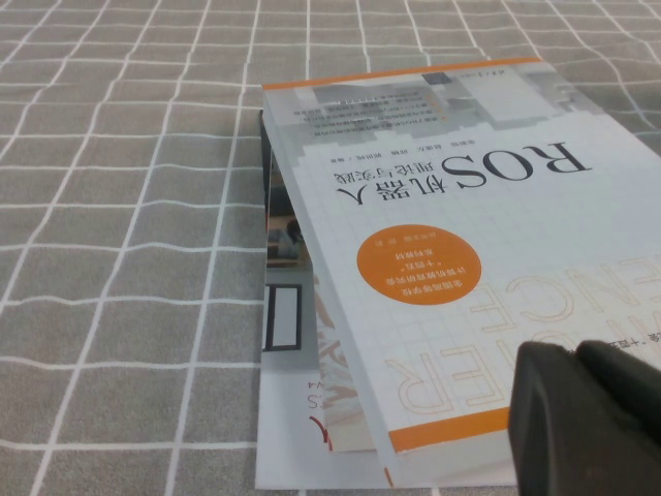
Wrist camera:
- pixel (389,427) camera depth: 18 centimetres
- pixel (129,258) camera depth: 33 centimetres
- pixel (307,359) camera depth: 28 centimetres
